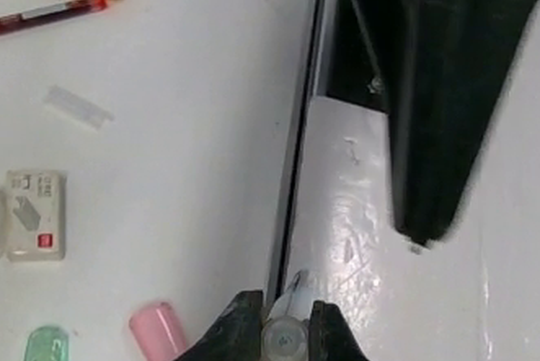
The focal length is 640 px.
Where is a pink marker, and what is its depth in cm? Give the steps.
Position in the image: (155, 325)
Opposite edges: (140, 345), (178, 324)
Size in pixels = sqrt((178 - 140)^2 + (345 - 324)^2) = 43 px
Physical size: about 2.6 cm
Depth = focal length * physical size / size in pixels = 640 * 2.6 / 43 = 38.7 cm
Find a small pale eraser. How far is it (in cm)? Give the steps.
Position in the image: (31, 190)
Opposite edges: (35, 170), (35, 260)
Size in pixels = 260 - 170 = 90 px
Physical size: about 5.6 cm
Depth = focal length * physical size / size in pixels = 640 * 5.6 / 90 = 39.8 cm
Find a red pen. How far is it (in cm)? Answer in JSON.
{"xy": [43, 15], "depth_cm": 43.5}
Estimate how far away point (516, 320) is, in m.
0.479
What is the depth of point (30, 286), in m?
0.382
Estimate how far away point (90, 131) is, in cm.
42.6
